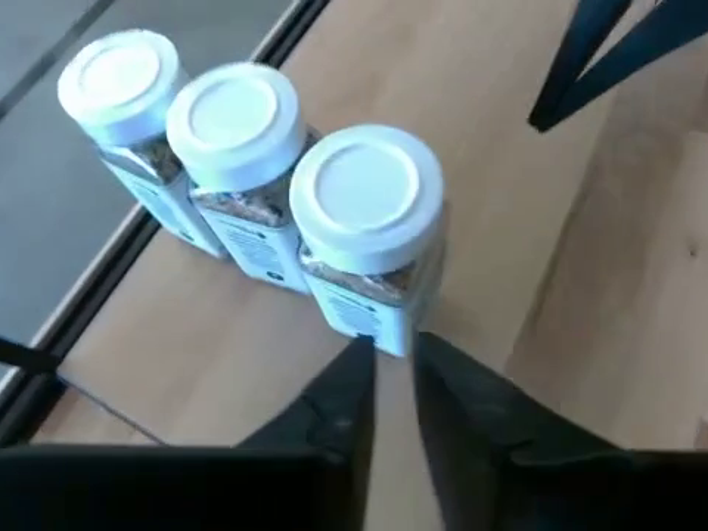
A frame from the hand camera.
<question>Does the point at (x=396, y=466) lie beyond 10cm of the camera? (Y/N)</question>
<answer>Y</answer>
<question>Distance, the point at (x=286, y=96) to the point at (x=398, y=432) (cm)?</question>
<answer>14.4cm</answer>
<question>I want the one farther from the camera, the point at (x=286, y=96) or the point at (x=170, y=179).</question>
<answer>The point at (x=170, y=179)</answer>
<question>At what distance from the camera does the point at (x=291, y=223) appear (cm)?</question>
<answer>17.3cm</answer>
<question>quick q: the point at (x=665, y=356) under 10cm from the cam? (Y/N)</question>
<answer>N</answer>
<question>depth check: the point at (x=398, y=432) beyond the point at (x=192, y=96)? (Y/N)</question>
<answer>Y</answer>
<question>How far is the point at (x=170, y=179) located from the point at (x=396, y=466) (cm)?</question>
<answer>15.0cm</answer>
